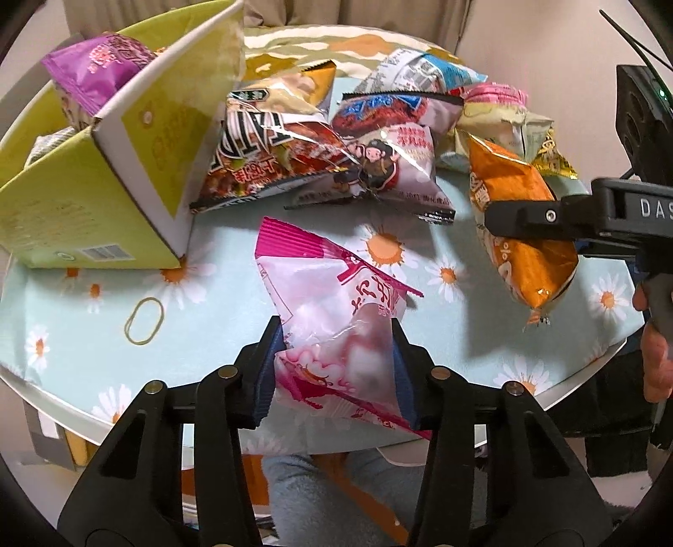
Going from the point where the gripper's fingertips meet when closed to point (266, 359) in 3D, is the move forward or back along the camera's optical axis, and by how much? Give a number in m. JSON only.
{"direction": "back", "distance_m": 0.043}

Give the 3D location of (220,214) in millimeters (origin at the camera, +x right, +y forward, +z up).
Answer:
(-96, 200, 37)

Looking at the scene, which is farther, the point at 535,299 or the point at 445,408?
the point at 535,299

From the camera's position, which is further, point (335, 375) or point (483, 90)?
point (483, 90)

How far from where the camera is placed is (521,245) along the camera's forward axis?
0.387 ft

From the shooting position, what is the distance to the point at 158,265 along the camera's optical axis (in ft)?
0.558

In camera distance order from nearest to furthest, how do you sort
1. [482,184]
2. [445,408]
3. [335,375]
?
[445,408], [335,375], [482,184]

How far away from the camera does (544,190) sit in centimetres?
11.6

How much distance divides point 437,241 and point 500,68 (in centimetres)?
119.9

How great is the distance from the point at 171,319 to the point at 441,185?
0.268m

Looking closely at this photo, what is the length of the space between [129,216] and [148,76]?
8.6 centimetres

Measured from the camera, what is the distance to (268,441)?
13.1 centimetres

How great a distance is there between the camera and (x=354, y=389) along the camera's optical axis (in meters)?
0.096

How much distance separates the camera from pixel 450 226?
217 millimetres

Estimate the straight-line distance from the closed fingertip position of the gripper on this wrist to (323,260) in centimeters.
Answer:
3.4

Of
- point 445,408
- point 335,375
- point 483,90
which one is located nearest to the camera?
point 445,408

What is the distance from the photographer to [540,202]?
0.337ft

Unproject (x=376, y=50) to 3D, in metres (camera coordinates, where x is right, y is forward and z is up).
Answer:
(0.150, 0.714, 0.763)

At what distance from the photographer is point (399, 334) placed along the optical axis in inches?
4.12

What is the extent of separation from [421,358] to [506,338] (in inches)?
5.59

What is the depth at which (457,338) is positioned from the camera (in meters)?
0.174

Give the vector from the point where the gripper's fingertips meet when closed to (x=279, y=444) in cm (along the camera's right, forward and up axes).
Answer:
(-3.6, 0.0, -8.4)

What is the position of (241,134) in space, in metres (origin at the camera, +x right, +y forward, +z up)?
(-0.069, 0.166, 0.091)

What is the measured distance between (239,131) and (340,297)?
0.460 ft

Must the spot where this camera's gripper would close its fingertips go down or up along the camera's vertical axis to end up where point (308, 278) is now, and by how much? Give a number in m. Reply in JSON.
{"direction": "up", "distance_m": 0.025}

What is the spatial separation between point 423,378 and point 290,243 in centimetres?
9.1
